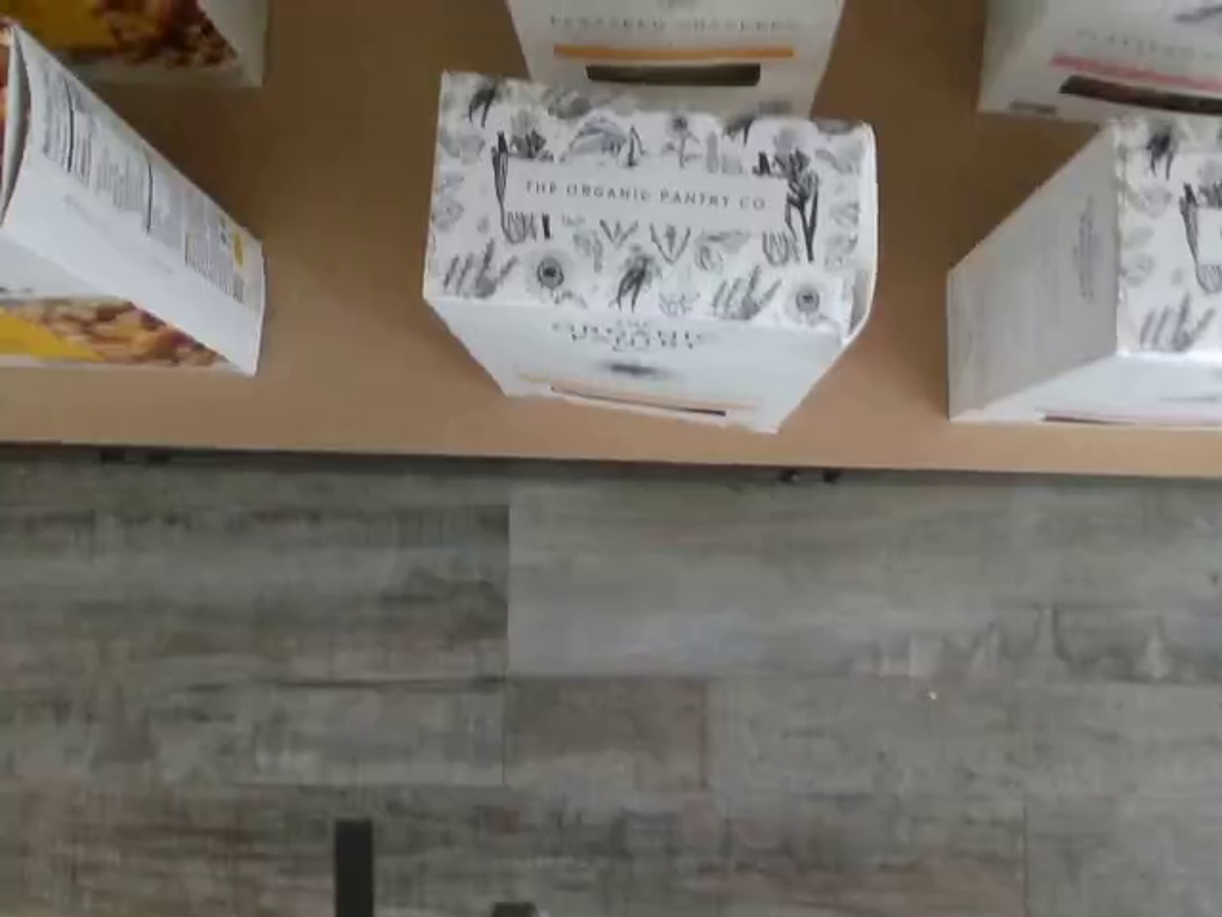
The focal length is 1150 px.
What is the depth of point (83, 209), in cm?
34.0
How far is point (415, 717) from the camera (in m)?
0.558
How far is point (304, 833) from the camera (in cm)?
55.5
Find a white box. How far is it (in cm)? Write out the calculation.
Position in the image: (634, 258)
Endpoints: (431, 228), (872, 285)
Size in the image = √((872 - 431)² + (285 - 228)²) = 445 px
Real size ≈ 12.2 cm
Depth = focal length · real size / size in the image = 1150 · 12.2 / 445 = 31.5 cm
